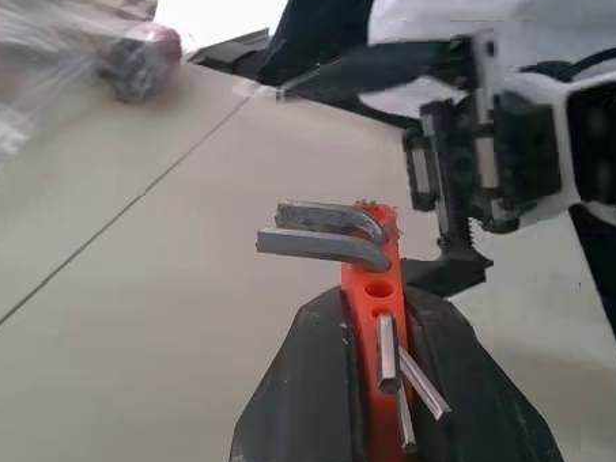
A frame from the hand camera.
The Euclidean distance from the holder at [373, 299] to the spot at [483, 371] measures 0.022m.
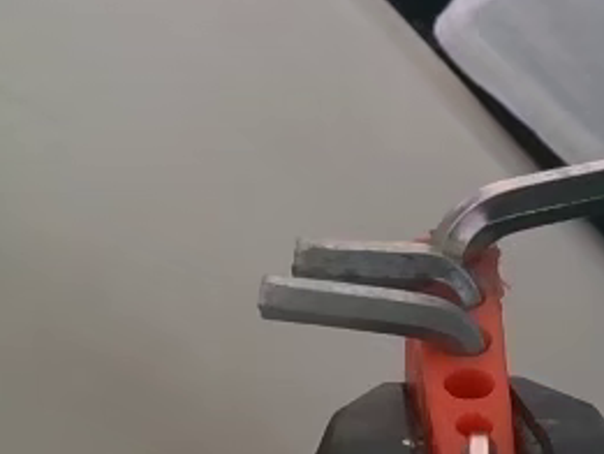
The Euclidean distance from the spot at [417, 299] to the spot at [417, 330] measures 0.003m.
